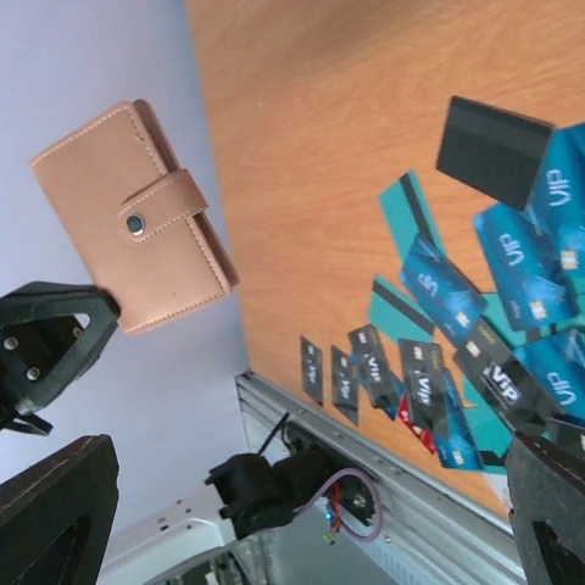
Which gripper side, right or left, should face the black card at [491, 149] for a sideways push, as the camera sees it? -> right
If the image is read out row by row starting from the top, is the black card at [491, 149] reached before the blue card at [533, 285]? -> yes
